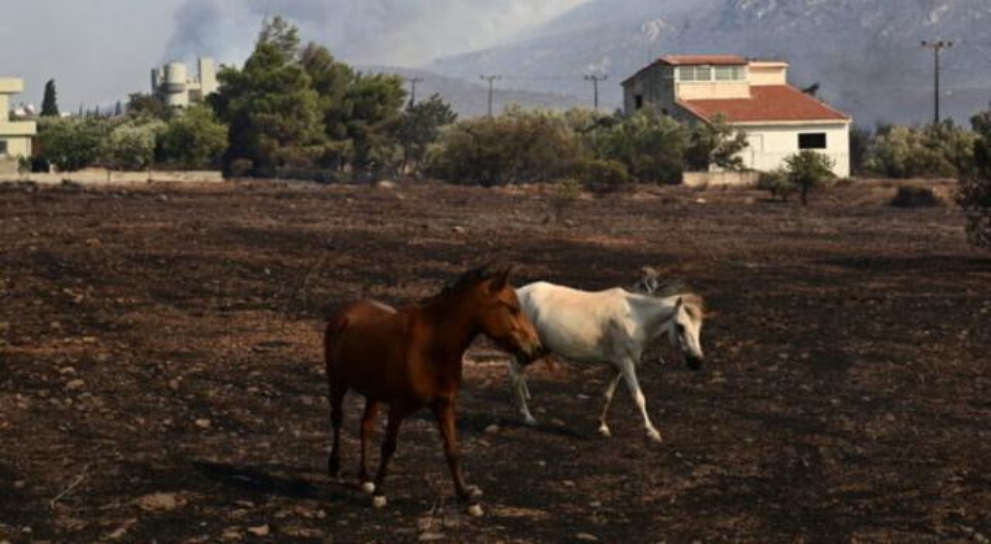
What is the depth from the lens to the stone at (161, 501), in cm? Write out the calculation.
Opposite edges: (135, 502), (186, 500)
True size across the view ≈ 39.6 cm
Size in the image = √((186 - 135)² + (502 - 500)²) = 51 px
Focal length ≈ 1390 px
Distance from the camera = focal length · true size / size in the image = 1390 · 39.6 / 51 = 1079.3 cm
